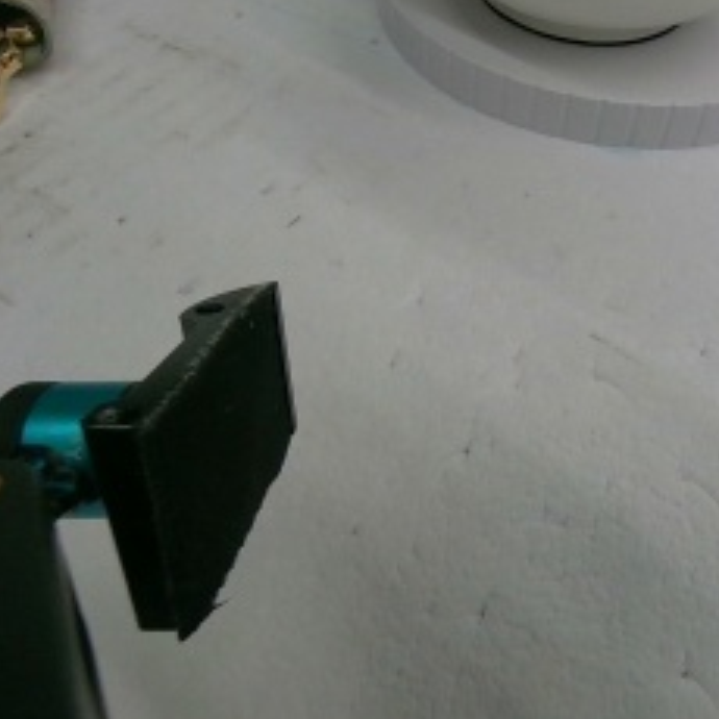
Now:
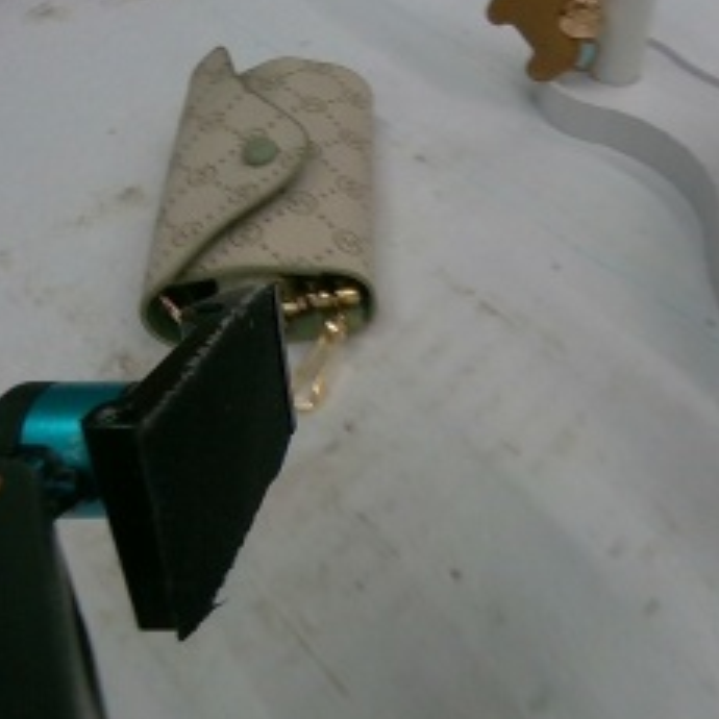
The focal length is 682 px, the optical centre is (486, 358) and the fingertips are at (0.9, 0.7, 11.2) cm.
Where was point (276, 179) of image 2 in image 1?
out of view
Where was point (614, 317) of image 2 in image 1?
[288, 44]
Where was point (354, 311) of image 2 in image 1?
[31, 48]
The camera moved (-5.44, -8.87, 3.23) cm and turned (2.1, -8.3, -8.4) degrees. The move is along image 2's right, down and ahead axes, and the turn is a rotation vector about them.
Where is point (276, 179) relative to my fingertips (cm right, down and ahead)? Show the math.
Same point in image 1: out of view, so can't triangulate
Estimated depth ≈ 18.3 cm
Right of the camera = (x − centre x) × depth ÷ focal length = (276 − 486) × 18.3 ÷ 682 = -5.6 cm
Down from the camera = (y − centre y) × depth ÷ focal length = (179 − 358) × 18.3 ÷ 682 = -4.8 cm
Offset = (right, down, depth) − fingertips = (-5.6, -4.8, 18.3) − (0.9, 0.7, 11.2) = (-6.5, -5.5, 7.1) cm
Between the fingers? no
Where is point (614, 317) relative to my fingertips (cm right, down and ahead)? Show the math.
Same point in image 1: (288, 44)
Lens distortion: small
Corrected for the turn = (288, 44) rotated by (-2.1, 8.3, 8.4) degrees = (437, 64)
Shift in y = 64 − 317 = -253 px
Pixels from centre = 64 − 358 = -294 px
Depth = (focal length × move down − pixels from centre × move ahead) ÷ shift = (682 × (-8.87) − (-294) × 3.23) ÷ (-253) = (-6049.34 − (-949.62)) ÷ (-253) = -5099.72 ÷ (-253) = 20.2 cm
Right of the camera = (x − centre x) × depth ÷ focal length = (614 − 486) × 20.2 ÷ 682 = 3.8 cm
Down from the camera = (y − centre y) × depth ÷ focal length = (317 − 358) × 20.2 ÷ 682 = -1.2 cm
Offset = (right, down, depth) − fingertips = (3.8, -1.2, 20.2) − (0.9, 0.7, 11.2) = (2.9, -1.9, 9.0) cm
Between the fingers? no
